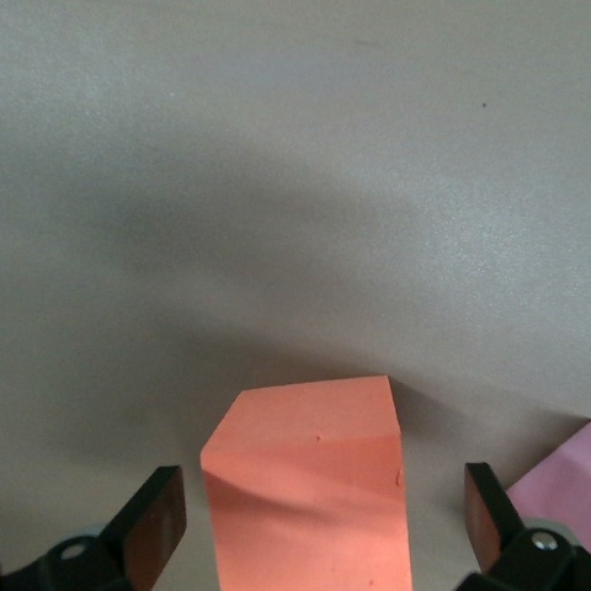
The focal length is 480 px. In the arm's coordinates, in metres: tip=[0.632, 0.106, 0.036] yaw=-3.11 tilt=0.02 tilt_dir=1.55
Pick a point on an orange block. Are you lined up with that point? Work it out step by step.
Orange block: at (303, 464)
Going straight down, the gripper lands at: (326, 470)
Offset right in the picture ≈ -0.005 m
Offset up in the picture ≈ 0.014 m
Picture right, in the arm's axes = (cos(yaw), sin(yaw)) = (cos(-3.11), sin(-3.11)) = (-1.000, -0.032)
Picture up, in the arm's axes = (-sin(yaw), cos(yaw)) = (0.032, -1.000)
Move = offset right × picture right + offset up × picture up = -0.005 × (-1.000, -0.032) + 0.014 × (0.032, -1.000) = (0.005, -0.014) m
Target = tip + move = (0.632, 0.106) + (0.005, -0.014) = (0.637, 0.092) m
Length of the move = √(0.005² + (-0.014)²) = 0.015 m
Lined up (within 0.02 m)? 0.015 < 0.02, so yes
